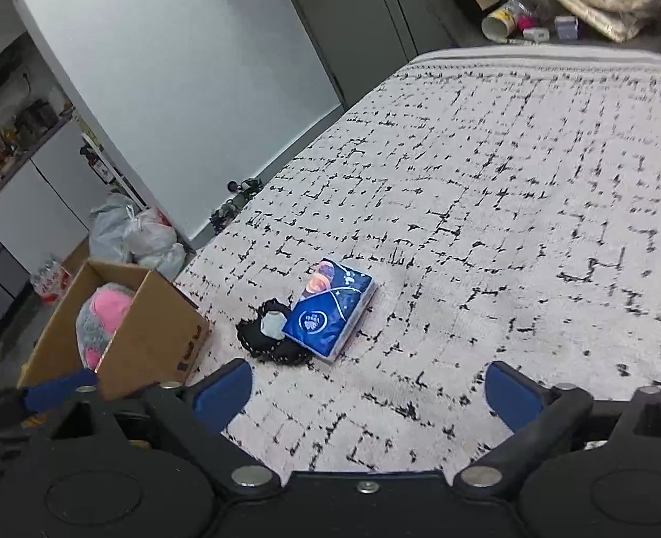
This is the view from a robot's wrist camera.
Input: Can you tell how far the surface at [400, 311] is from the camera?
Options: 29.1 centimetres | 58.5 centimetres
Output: 29.1 centimetres
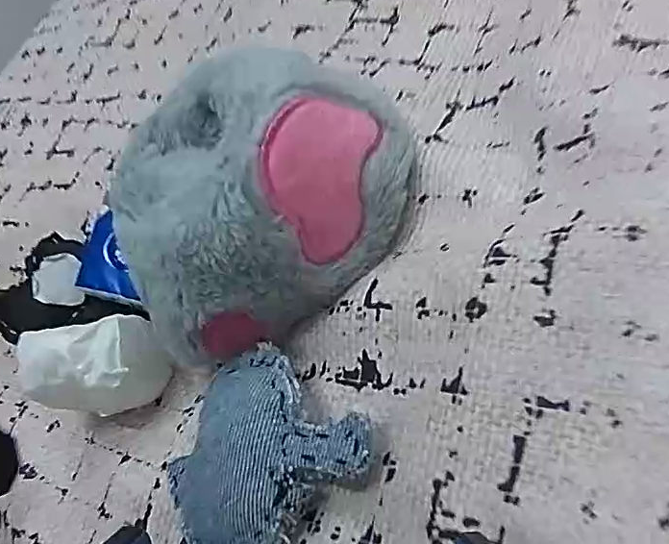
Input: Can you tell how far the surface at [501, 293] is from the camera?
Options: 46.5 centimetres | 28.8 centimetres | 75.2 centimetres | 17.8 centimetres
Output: 17.8 centimetres
